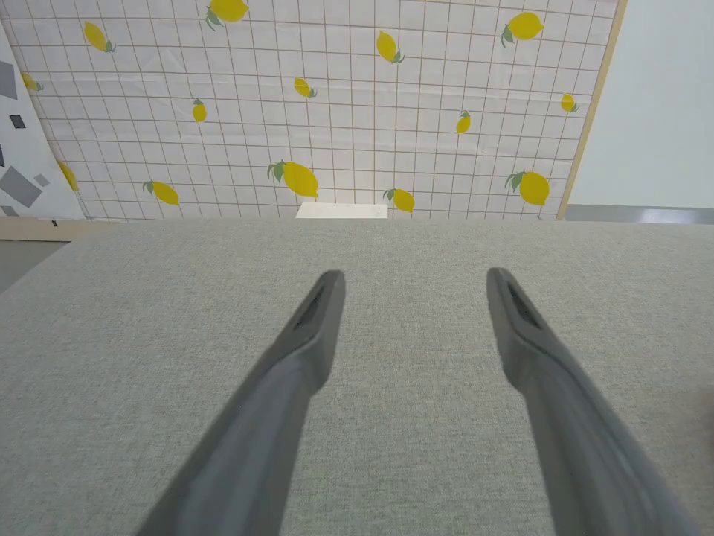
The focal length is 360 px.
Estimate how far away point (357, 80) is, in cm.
76.7
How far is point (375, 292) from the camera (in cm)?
28.8
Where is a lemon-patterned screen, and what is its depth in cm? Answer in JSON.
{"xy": [315, 112], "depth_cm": 80.1}
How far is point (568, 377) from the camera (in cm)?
6.8
